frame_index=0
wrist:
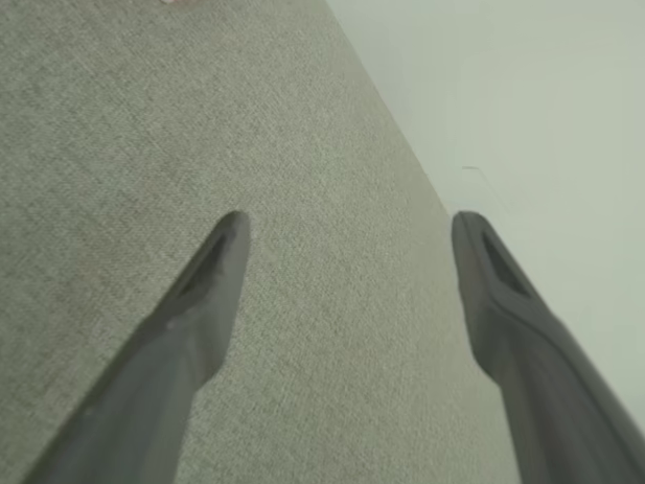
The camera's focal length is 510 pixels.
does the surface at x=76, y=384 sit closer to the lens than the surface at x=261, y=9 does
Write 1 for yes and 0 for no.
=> 1
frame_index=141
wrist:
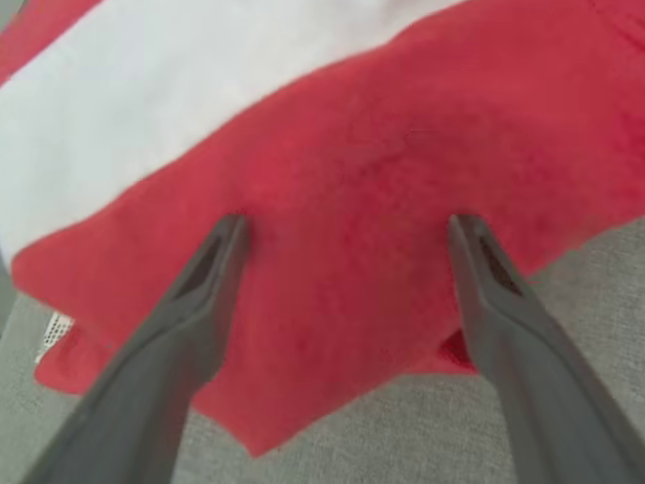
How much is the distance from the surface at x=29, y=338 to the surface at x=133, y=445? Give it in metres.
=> 0.167
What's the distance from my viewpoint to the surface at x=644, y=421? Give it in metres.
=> 0.130
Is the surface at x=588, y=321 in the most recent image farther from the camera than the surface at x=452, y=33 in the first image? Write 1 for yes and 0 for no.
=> 0
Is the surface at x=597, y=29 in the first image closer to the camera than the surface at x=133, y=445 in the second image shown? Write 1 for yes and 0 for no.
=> 0
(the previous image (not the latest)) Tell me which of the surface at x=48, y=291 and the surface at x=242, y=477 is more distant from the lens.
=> surface at x=242, y=477
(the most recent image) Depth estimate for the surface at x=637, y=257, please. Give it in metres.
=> 0.135
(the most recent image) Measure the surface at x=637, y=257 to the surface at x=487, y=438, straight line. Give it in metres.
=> 0.063
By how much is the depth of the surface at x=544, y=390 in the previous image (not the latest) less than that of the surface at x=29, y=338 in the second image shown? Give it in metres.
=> 0.137
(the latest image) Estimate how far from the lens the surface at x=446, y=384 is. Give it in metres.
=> 0.147
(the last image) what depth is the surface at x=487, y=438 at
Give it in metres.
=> 0.141
